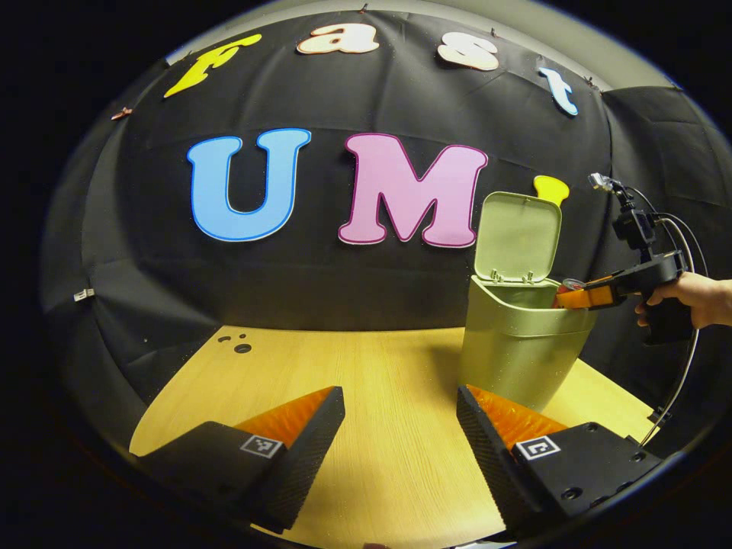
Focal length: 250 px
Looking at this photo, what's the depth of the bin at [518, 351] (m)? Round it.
Depth: 0.28 m.
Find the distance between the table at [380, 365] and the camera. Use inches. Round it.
About 22 in.
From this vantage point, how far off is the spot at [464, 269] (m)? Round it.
Approximately 0.62 m.
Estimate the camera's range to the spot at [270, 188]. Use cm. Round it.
Around 49 cm.
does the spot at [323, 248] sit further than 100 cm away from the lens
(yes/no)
No.
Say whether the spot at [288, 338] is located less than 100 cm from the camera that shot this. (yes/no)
Yes.
